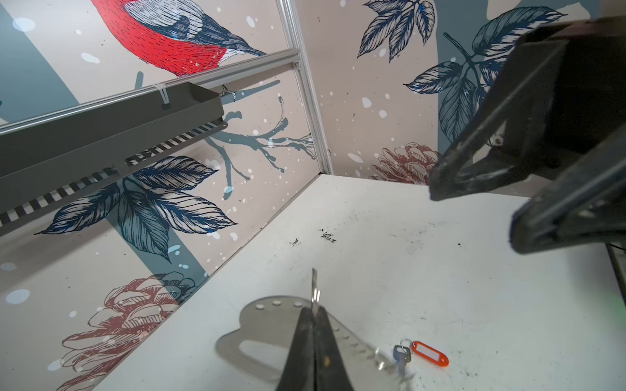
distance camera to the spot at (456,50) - 0.500 metres.
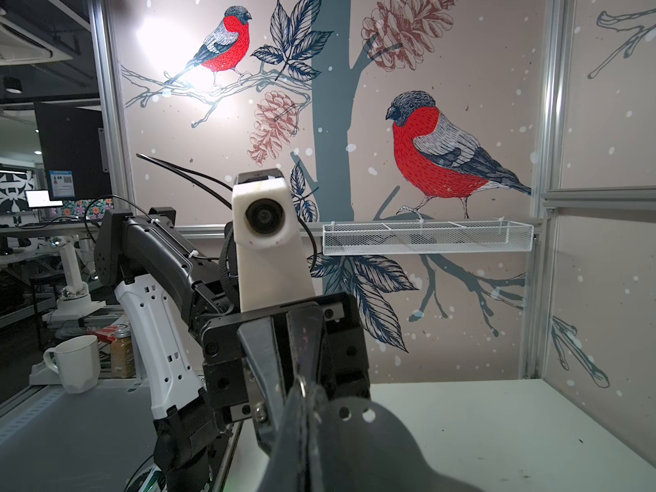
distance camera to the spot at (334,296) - 0.190 metres.
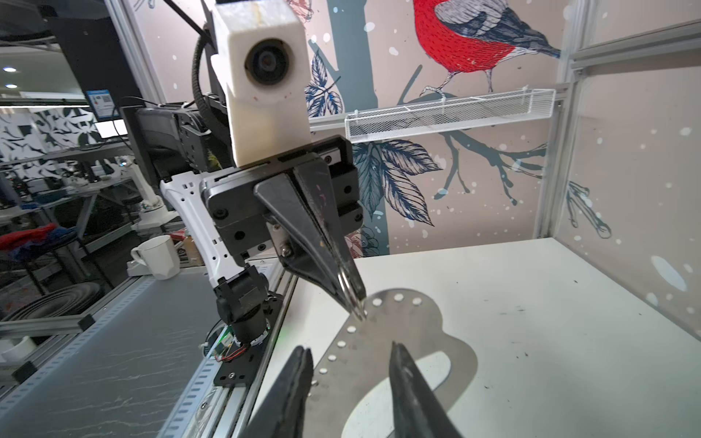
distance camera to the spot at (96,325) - 0.616 metres.
